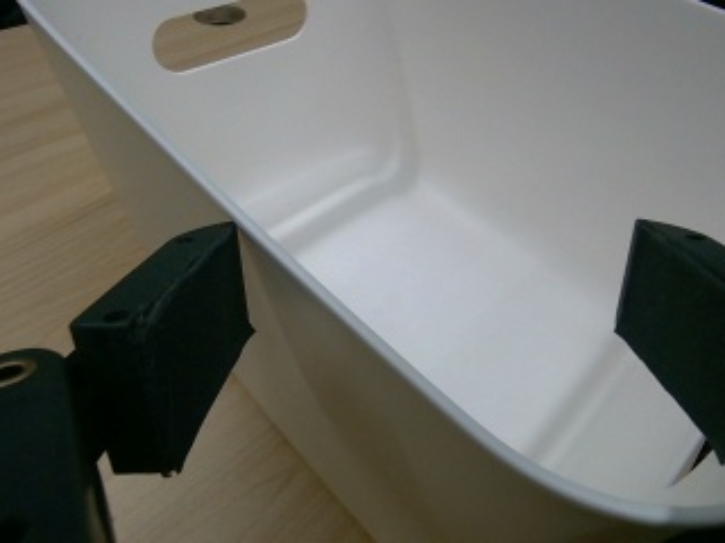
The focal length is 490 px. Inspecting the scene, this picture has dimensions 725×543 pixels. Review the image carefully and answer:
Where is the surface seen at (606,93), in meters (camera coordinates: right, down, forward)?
(0.118, -0.086, 0.227)

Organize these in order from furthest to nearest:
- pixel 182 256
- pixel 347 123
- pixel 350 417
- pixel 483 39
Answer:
pixel 347 123 > pixel 483 39 > pixel 350 417 > pixel 182 256

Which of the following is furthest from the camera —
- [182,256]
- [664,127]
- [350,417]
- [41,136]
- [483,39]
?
[41,136]

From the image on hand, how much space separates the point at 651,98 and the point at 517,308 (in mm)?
118

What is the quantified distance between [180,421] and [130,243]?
236 mm

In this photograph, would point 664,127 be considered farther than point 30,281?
No

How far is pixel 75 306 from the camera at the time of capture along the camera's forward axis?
25.8 centimetres

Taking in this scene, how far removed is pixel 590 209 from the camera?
0.25 m

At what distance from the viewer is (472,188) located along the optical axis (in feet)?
0.96

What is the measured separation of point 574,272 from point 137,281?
23.6 centimetres

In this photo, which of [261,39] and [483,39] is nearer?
[483,39]

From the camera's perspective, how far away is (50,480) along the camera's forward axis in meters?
0.05

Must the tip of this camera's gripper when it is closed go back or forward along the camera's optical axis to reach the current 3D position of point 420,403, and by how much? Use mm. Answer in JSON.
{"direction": "back", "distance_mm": 31}

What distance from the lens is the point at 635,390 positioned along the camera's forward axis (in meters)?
0.22

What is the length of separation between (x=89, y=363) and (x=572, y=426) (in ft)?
0.67

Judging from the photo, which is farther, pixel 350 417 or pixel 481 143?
pixel 481 143

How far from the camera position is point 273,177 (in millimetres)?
293

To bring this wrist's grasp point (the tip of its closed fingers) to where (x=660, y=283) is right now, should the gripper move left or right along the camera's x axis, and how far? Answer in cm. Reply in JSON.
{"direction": "right", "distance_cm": 3.5}

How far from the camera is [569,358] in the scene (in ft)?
0.77

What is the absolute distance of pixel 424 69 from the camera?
0.29 meters

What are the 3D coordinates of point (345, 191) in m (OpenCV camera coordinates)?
(-0.010, -0.049, 0.302)

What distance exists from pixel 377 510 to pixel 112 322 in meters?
0.12

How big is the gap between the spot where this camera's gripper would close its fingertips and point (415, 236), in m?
0.17

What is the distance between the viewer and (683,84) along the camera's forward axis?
20.4cm

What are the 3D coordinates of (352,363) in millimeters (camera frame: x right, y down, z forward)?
(-2, 17, 93)

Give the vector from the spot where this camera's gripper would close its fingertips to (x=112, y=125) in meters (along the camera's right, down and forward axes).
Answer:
(-0.099, -0.053, 0.051)

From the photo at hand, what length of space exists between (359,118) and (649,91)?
162 mm
